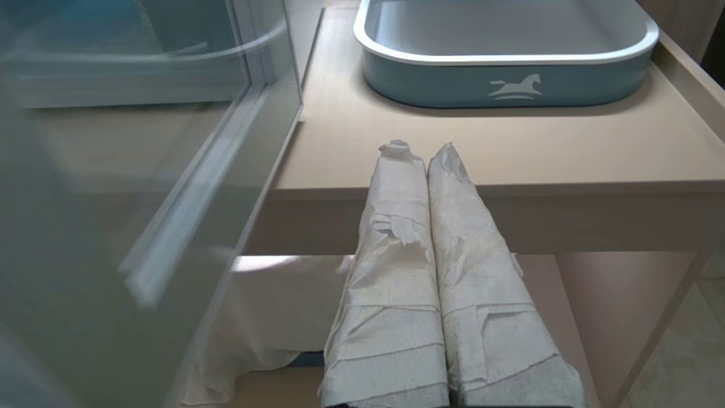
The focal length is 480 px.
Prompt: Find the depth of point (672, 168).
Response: 17.2 in

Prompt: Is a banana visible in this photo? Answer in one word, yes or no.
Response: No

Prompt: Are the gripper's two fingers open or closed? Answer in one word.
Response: Closed

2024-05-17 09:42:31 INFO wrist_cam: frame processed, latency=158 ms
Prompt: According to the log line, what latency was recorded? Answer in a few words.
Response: 158 ms

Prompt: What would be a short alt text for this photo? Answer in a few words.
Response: Tape-wrapped gripper facing a blue tray

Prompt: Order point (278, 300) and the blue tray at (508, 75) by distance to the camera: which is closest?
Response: The blue tray at (508, 75)

